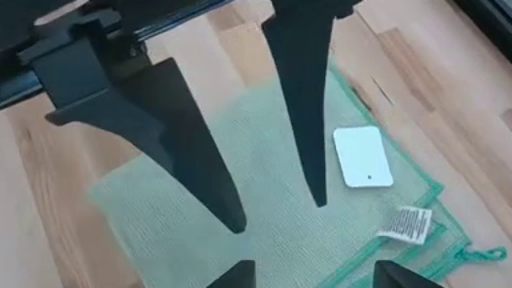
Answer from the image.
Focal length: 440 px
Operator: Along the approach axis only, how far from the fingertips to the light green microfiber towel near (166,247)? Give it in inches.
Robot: It's 6.5 in.
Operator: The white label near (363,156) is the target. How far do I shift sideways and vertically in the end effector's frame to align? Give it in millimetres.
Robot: Go 57 mm right and 29 mm down.
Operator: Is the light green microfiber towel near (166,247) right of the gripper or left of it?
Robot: That's left.
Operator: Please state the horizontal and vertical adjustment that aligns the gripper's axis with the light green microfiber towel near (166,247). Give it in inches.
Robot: It's 3.3 in left and 2.9 in down.
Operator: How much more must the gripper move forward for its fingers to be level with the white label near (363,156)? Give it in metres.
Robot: About 0.225 m.
